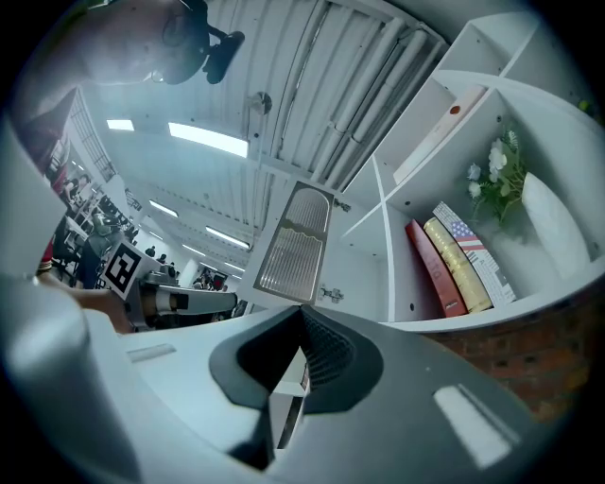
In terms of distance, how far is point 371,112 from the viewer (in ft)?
2.53

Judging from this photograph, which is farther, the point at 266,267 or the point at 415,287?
the point at 266,267

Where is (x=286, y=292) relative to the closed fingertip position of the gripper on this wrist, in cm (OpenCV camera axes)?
(-4.7, 12.6, 34.8)

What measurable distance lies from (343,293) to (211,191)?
121.49 inches

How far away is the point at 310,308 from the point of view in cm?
9.9

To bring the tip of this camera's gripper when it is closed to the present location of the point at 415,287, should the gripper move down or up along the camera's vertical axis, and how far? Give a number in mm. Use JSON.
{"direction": "down", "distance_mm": 55}

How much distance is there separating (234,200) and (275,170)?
56.03 inches

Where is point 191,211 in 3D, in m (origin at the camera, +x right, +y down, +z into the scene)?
(-2.811, -0.692, 3.030)

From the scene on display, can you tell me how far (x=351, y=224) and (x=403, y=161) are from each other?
1.230 feet

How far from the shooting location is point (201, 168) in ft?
6.81

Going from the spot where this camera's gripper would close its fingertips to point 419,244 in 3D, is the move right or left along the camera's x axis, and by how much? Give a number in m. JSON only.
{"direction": "right", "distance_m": 0.279}

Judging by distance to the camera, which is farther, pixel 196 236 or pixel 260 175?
pixel 196 236

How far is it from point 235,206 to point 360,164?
2530 millimetres

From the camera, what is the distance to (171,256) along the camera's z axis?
4051 mm

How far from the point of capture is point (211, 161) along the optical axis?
1.91m

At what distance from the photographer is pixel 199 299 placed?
143 millimetres

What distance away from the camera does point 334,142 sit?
3.428ft

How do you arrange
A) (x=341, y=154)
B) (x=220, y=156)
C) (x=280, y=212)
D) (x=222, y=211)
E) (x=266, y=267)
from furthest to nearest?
(x=222, y=211)
(x=220, y=156)
(x=341, y=154)
(x=280, y=212)
(x=266, y=267)

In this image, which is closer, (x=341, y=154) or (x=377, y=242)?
(x=377, y=242)

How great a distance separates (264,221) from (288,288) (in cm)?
272.8

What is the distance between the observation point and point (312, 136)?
138.2 cm

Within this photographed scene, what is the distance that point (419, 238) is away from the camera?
28.5 cm

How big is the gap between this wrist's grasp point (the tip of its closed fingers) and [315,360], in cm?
4.3

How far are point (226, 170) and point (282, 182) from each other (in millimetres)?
972

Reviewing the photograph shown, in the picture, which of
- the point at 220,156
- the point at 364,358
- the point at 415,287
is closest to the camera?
the point at 364,358

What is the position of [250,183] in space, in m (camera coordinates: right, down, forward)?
(-0.854, -0.900, 2.180)

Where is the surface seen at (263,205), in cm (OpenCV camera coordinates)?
(-74.3, -61.9, 257.5)
